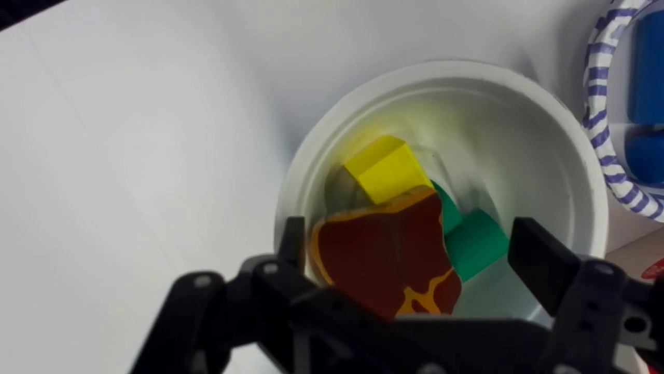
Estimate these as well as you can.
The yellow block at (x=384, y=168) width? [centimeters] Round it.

3 cm.

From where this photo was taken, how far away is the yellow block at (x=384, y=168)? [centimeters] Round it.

19 cm.

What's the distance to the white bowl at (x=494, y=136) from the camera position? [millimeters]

199 mm.

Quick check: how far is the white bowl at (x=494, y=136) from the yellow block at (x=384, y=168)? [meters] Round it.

0.06 m.

